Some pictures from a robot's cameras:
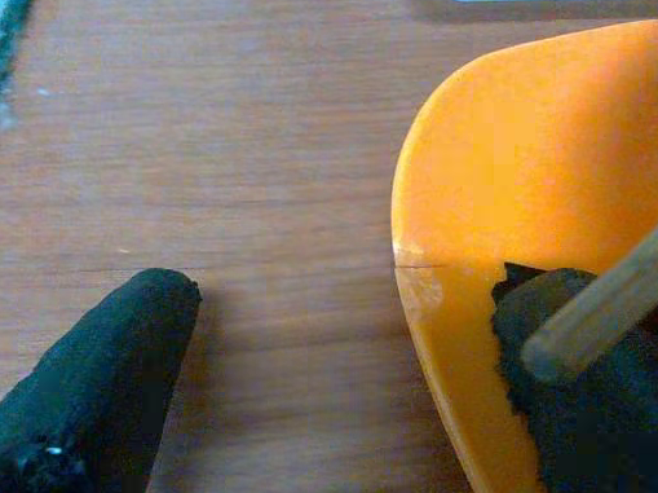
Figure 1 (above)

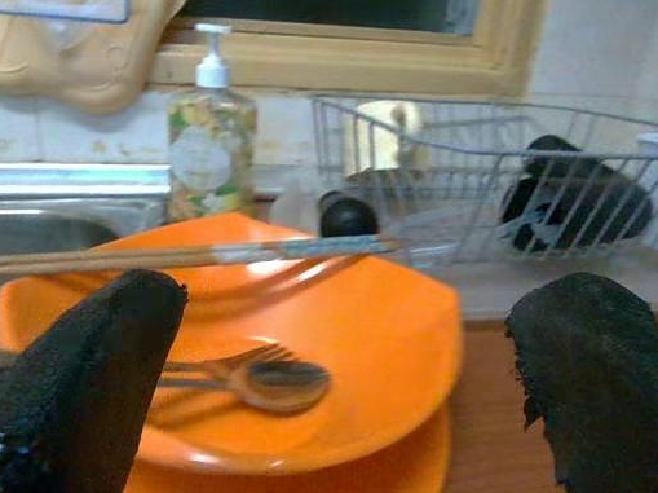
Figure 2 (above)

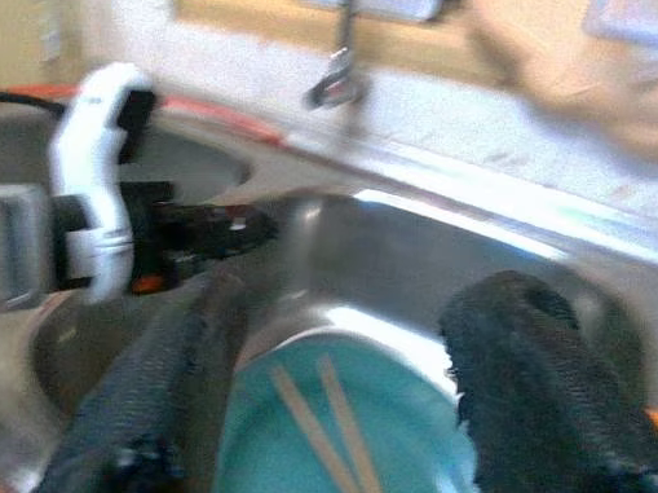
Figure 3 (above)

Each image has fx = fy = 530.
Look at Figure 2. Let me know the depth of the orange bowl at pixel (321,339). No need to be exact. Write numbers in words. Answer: thirty centimetres
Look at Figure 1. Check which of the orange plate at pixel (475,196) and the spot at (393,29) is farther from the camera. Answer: the spot at (393,29)
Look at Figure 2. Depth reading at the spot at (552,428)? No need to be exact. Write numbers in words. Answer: nine centimetres
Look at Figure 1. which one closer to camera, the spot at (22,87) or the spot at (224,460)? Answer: the spot at (224,460)
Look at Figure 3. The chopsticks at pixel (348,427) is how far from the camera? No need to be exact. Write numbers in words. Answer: thirty-eight centimetres
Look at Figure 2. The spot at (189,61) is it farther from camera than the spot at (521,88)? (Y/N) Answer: N
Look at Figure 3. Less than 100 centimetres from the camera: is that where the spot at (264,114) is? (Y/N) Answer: Y
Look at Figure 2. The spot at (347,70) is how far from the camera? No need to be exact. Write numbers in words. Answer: sixty-two centimetres
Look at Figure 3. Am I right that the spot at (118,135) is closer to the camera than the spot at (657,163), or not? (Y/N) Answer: Y
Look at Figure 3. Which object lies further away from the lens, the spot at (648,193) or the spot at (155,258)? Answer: the spot at (648,193)
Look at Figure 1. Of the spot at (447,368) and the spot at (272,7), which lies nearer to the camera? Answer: the spot at (447,368)
